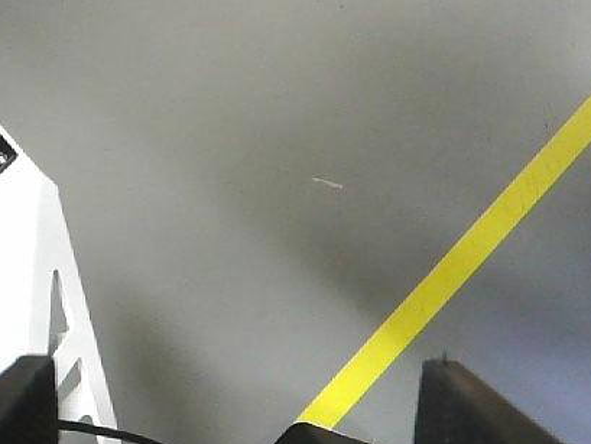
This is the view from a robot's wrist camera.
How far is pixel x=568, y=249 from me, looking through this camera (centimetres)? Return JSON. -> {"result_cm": 110.6}
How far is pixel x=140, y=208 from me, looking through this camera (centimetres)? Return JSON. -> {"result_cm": 159.9}
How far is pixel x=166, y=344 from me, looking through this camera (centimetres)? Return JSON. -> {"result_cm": 134.3}
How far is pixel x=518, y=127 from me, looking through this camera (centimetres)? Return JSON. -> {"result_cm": 126.0}
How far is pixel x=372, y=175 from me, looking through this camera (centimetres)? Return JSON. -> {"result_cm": 134.6}
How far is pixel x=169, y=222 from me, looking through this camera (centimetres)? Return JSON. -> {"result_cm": 153.1}
